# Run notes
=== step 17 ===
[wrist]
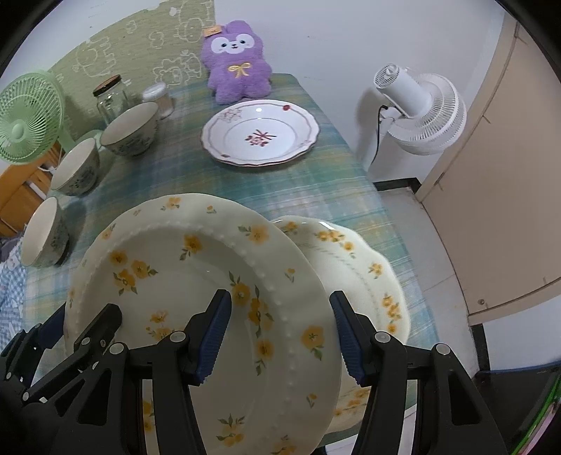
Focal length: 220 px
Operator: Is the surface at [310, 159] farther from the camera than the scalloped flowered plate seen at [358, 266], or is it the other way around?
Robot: The surface at [310, 159]
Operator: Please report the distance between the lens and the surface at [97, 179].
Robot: 0.301 meters
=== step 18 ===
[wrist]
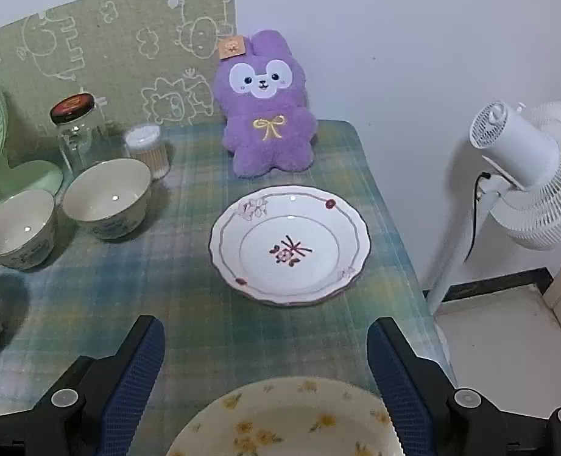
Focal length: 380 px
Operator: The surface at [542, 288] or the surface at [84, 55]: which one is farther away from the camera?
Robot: The surface at [542, 288]
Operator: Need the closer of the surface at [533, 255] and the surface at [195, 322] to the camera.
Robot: The surface at [195, 322]
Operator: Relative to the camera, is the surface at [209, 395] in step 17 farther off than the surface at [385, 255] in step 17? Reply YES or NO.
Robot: NO
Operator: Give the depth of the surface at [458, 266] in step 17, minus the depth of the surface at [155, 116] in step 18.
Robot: 0.298 meters
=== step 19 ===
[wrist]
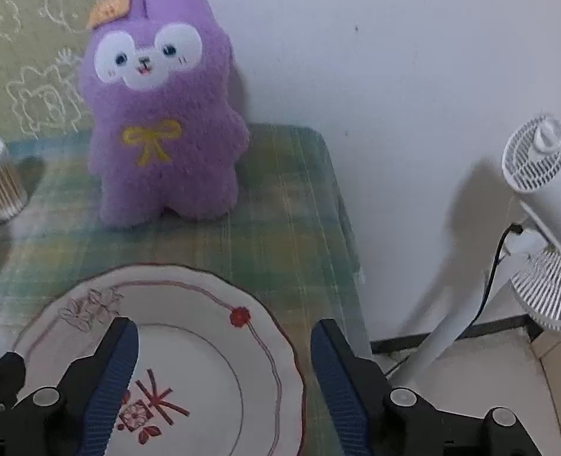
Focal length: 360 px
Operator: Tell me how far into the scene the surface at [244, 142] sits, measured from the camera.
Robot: 0.294 meters
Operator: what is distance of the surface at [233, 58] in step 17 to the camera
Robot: 0.310 meters
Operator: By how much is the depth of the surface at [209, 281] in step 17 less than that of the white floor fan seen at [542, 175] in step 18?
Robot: 0.396 meters
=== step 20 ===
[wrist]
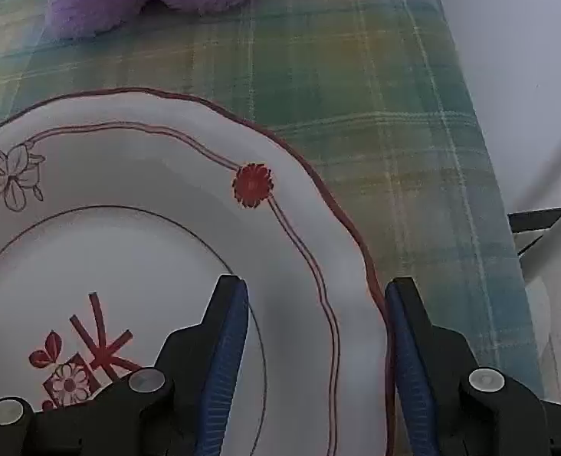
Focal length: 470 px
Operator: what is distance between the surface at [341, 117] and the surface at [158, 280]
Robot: 0.090 meters
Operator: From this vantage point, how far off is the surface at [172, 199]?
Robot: 0.150 meters
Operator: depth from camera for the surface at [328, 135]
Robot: 0.173 meters
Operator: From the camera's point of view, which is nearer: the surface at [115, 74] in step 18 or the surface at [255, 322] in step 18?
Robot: The surface at [255, 322] in step 18
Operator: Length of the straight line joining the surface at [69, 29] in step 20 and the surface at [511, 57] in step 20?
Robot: 0.432 meters
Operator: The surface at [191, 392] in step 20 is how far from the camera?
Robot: 0.081 meters
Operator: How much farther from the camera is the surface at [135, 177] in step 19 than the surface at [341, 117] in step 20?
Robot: 0.080 meters
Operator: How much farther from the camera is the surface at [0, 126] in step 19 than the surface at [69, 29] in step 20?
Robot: 0.141 meters
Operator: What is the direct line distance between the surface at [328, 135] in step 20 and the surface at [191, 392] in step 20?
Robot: 0.117 meters
